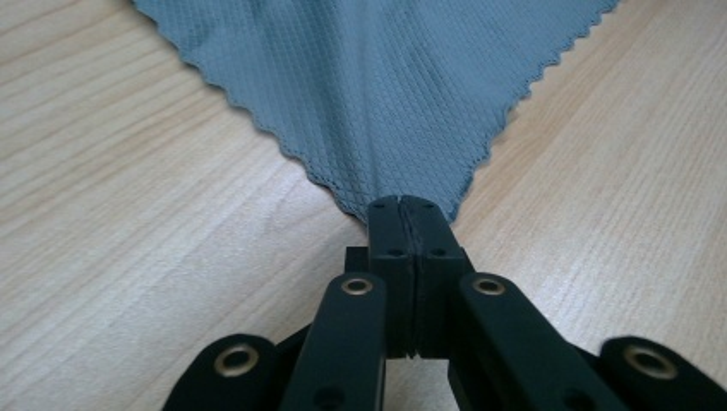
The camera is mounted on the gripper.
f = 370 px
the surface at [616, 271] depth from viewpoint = 119 mm
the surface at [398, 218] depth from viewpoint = 92 mm
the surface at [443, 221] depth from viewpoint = 89 mm
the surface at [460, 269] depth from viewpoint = 77 mm
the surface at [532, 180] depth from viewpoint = 132 mm
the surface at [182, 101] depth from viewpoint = 131 mm
